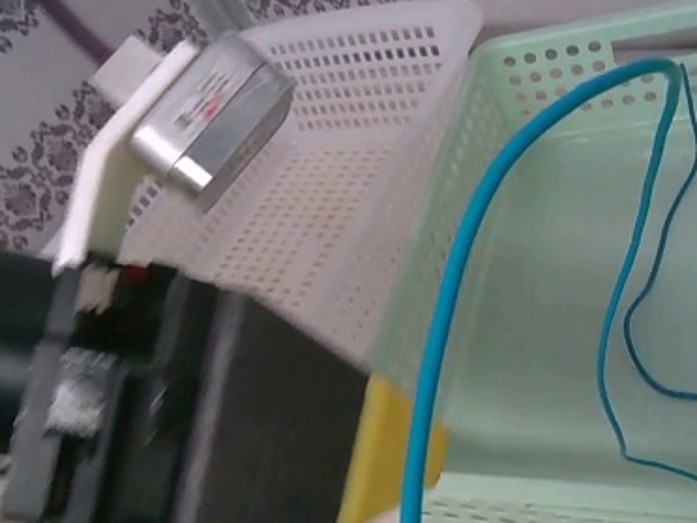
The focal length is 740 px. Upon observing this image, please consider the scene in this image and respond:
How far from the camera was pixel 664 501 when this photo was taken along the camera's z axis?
10.14 inches

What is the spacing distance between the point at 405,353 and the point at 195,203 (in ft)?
0.679

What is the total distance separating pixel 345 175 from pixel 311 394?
1.590 feet

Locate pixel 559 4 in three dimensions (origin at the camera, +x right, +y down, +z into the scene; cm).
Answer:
(17.8, -21.6, 62.4)

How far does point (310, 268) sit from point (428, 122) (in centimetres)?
16.4

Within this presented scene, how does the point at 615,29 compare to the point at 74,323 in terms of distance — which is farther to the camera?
the point at 615,29

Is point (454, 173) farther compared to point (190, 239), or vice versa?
point (190, 239)

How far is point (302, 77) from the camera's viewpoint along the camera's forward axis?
2.122 ft

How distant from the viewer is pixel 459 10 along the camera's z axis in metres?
0.528

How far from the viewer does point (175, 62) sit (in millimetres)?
202

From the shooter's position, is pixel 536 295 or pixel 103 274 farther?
pixel 536 295

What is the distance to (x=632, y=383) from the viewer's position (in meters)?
0.384

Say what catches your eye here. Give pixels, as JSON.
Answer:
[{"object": "blue cable", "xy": [443, 325]}]

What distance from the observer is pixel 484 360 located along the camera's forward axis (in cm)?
43.8

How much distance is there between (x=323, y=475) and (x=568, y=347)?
0.296m

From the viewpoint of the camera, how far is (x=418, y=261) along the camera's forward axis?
415mm

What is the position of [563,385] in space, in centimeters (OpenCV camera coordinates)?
(12.1, 6.9, 40.2)

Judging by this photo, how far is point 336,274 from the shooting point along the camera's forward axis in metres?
0.395
